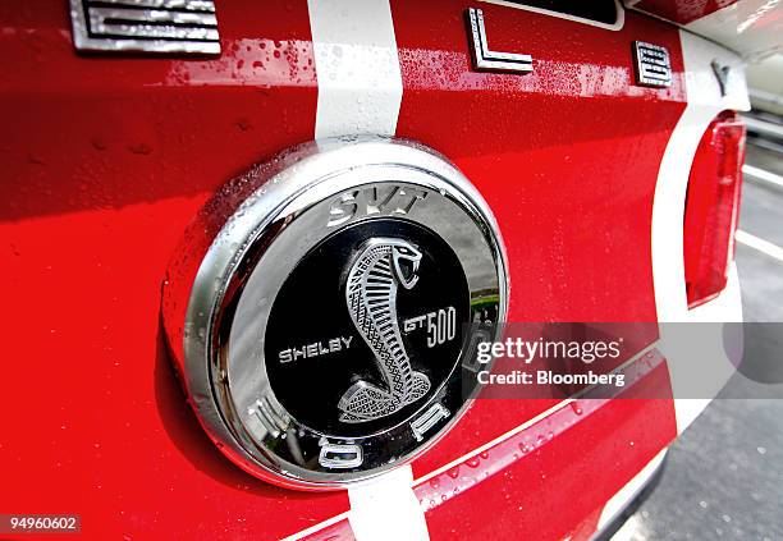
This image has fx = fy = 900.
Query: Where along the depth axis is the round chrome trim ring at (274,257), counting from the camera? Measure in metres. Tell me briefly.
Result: 0.367 m or so.
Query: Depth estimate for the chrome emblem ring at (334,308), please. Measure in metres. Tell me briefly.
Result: I'd estimate 0.390 m.
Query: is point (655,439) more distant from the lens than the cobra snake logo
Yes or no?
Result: Yes
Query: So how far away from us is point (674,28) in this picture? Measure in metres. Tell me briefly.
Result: Its depth is about 0.531 m.
